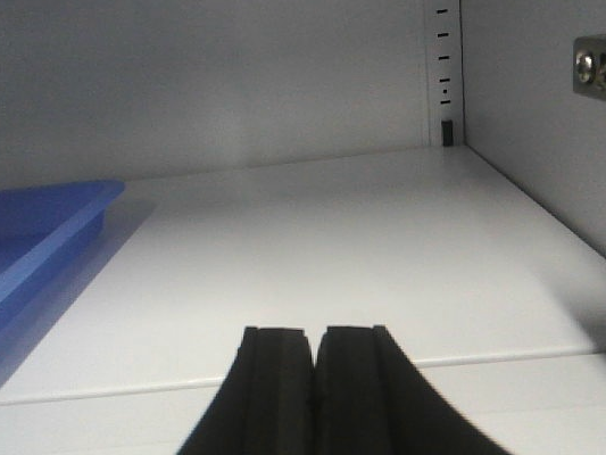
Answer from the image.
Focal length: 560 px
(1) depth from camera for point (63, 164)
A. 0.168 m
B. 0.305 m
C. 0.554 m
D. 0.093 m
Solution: C
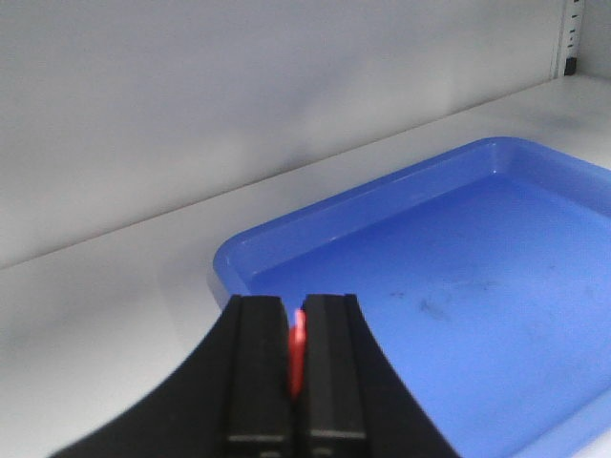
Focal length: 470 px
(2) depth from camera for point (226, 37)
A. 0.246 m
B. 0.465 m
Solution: B
